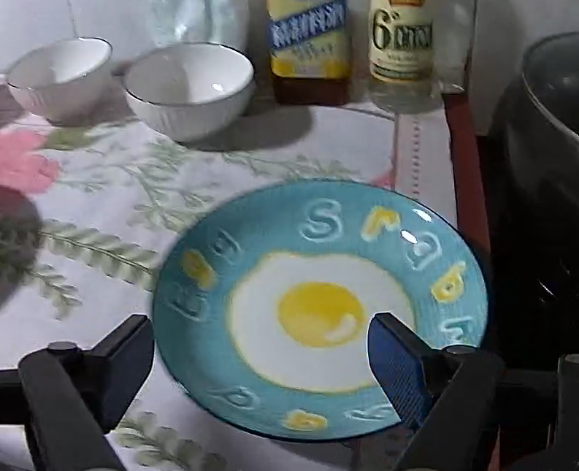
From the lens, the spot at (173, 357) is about 29.0 cm away.
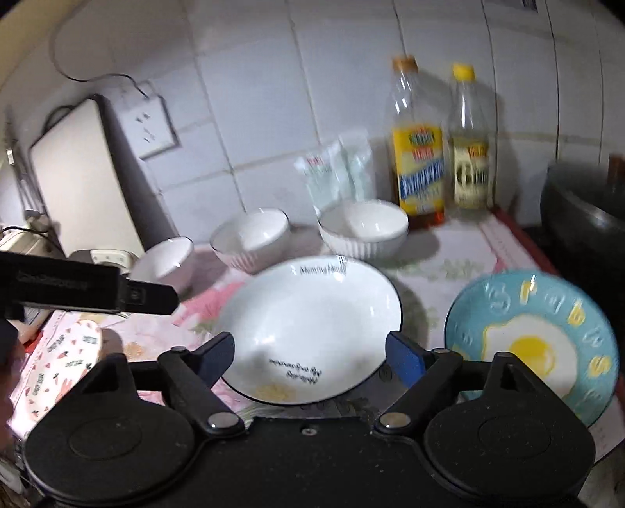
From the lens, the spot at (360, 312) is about 32.4 cm away.
